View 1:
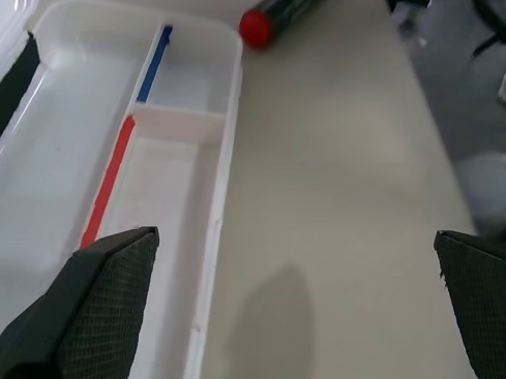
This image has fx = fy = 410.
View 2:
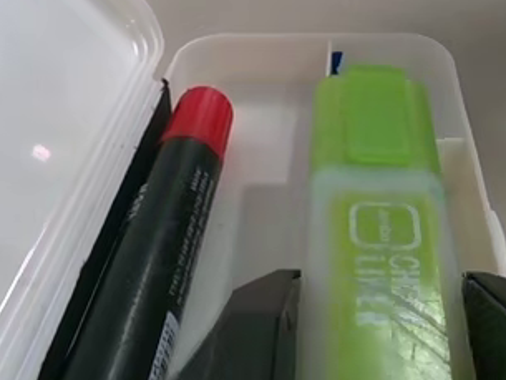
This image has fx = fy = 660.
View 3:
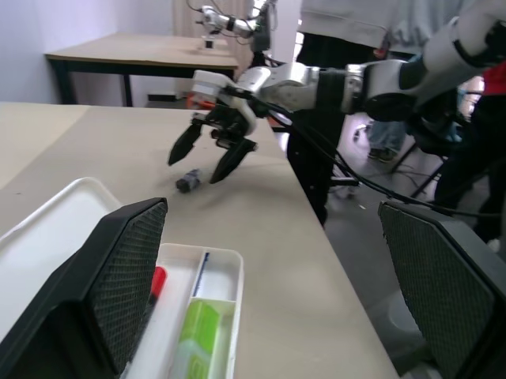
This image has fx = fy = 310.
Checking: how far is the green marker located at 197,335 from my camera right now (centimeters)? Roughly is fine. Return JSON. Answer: {"answer_cm": 23}
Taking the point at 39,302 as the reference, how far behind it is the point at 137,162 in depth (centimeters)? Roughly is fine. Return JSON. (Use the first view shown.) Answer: {"answer_cm": 10}
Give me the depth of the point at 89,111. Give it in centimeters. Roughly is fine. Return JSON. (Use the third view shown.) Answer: {"answer_cm": 71}
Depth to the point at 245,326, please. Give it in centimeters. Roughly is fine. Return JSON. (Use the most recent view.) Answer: {"answer_cm": 24}
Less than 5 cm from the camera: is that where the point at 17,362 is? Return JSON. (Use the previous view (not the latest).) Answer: {"answer": false}
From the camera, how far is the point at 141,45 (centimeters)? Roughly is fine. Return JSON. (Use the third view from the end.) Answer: {"answer_cm": 21}
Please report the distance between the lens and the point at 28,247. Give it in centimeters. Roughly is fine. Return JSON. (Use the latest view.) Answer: {"answer_cm": 19}
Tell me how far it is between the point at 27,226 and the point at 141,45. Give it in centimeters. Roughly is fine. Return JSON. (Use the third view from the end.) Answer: {"answer_cm": 11}
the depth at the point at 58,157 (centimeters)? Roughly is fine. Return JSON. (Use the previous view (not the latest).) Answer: {"answer_cm": 15}
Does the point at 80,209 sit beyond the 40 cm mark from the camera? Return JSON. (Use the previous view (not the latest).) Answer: {"answer": false}
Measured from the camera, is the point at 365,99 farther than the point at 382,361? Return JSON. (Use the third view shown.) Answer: {"answer": true}
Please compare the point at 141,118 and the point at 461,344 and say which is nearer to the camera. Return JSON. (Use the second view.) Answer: {"answer": "point at 461,344"}
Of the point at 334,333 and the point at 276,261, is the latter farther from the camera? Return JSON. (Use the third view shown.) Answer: {"answer": true}
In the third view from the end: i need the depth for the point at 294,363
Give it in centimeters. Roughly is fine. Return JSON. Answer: {"answer_cm": 13}
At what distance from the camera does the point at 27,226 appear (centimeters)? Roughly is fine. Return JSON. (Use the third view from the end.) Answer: {"answer_cm": 14}
